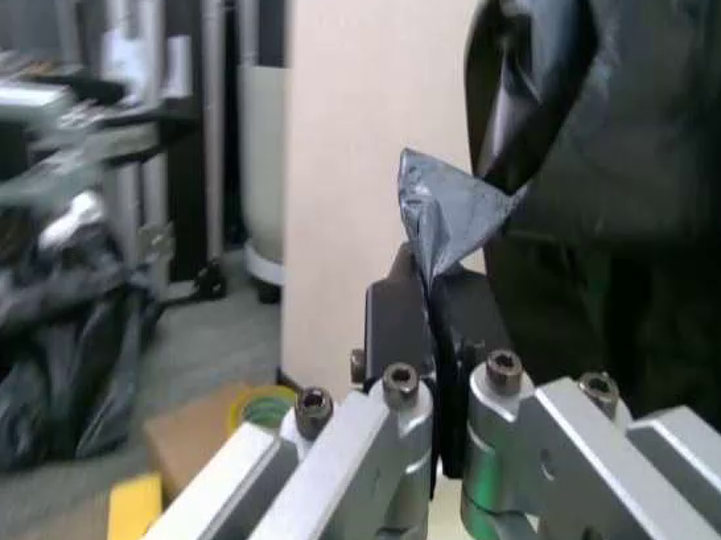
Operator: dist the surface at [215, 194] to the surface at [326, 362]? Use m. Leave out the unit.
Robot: 0.609
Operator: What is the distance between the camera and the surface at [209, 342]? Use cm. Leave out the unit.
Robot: 104.8
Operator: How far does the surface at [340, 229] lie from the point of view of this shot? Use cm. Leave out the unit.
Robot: 70.3
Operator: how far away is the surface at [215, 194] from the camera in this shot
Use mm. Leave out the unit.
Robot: 1187
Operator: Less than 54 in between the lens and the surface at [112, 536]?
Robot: Yes.
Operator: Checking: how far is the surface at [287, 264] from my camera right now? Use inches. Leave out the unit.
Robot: 32.2
